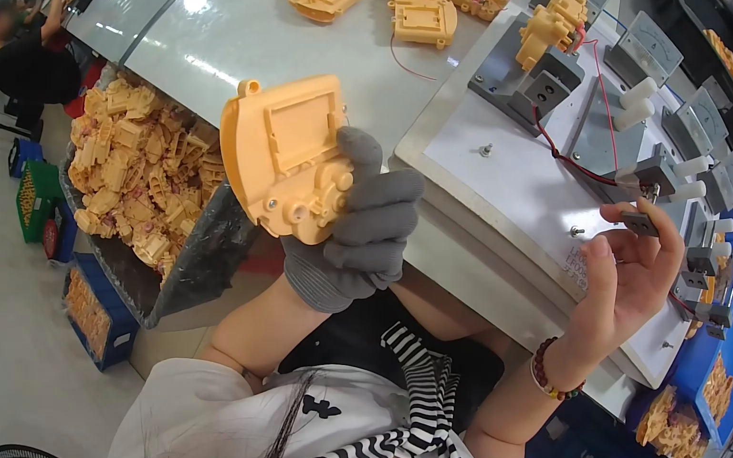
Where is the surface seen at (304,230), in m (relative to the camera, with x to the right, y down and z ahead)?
(-0.036, 0.001, 0.170)

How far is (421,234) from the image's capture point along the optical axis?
0.263 metres

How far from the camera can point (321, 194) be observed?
0.168 metres

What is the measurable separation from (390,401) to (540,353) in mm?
163

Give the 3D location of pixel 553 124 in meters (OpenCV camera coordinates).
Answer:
(0.157, -0.088, 0.198)

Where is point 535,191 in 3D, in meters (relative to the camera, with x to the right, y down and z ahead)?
(0.129, -0.029, 0.197)

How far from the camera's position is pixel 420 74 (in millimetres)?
276

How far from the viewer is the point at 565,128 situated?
0.644 feet

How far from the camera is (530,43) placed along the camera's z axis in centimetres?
14.3

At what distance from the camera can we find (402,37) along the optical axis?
10.29 inches

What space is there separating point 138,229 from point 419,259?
0.520 meters

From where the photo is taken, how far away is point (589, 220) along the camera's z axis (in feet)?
0.627

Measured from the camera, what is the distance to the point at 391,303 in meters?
0.389

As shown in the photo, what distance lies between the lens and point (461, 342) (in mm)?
431
